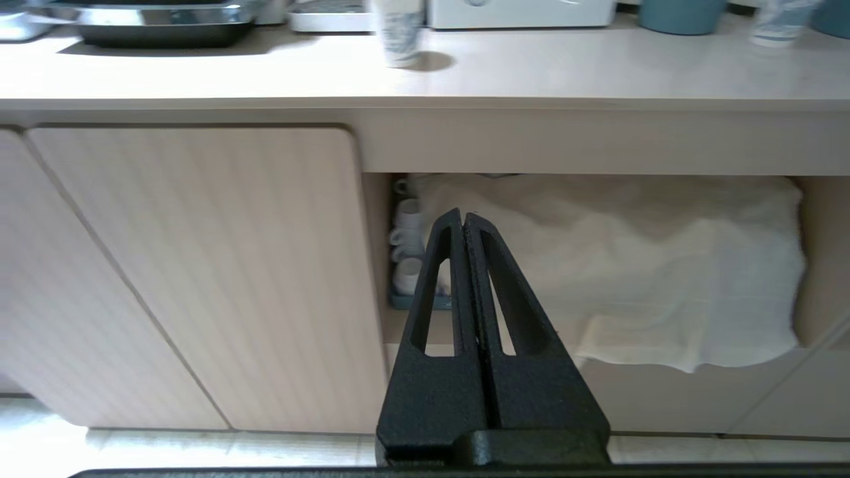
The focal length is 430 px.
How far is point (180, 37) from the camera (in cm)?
59.7
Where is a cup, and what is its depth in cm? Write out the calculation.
Pixel: (406, 276)
Endpoints: (401, 294), (411, 258)
Size in pixels = sqrt((411 - 401)^2 + (294 - 258)^2) = 37 px
True size ≈ 7.3 cm
Distance from the camera = focal length * true size / size in pixels = 430 * 7.3 / 37 = 84.8 cm
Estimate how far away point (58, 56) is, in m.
0.593
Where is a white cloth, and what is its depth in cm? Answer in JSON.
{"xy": [659, 256], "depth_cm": 76.2}
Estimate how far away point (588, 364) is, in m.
0.852
